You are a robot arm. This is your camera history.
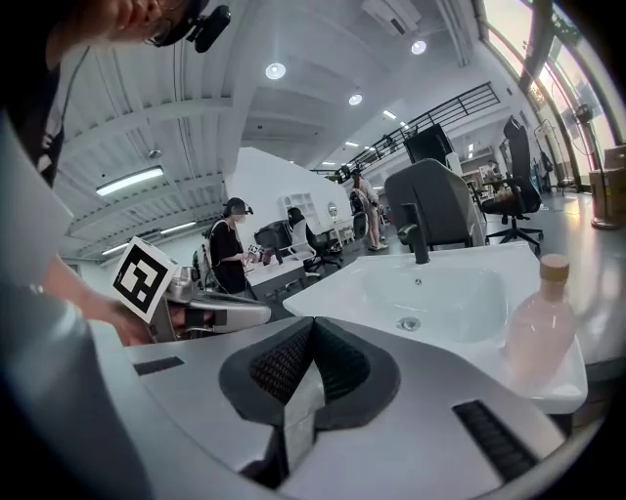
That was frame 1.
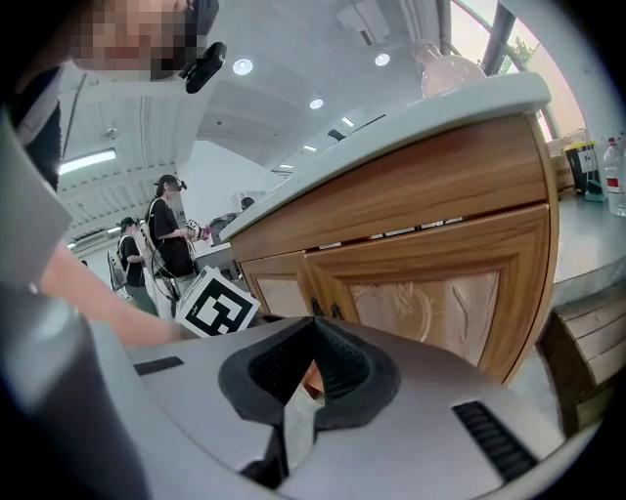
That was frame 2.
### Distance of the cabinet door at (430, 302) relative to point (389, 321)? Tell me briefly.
Roughly 6 cm in a straight line.

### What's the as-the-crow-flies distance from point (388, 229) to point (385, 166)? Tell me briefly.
6 cm

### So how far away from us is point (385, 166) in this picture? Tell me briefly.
12 cm or so.

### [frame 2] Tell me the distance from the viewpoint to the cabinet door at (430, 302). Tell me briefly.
It's roughly 13 cm from the lens.

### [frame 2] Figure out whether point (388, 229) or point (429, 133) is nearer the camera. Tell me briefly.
The closer one is point (429, 133).

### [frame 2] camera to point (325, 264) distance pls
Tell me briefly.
About 20 cm from the camera.

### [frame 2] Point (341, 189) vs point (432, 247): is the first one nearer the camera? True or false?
False.

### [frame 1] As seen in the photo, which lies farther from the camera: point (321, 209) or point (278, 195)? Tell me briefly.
My answer is point (321, 209).

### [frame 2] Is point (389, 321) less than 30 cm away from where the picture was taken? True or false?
True.

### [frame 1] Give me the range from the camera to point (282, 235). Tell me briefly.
It's about 259 cm away.

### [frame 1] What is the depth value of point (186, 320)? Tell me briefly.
12 cm.

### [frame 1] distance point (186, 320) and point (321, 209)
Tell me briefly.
Best guess: 469 cm.

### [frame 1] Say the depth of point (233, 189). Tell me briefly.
It's about 292 cm away.

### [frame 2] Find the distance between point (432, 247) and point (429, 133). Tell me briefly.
It comes to 10 cm.

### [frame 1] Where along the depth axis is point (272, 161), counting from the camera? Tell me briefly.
Maybe 395 cm.

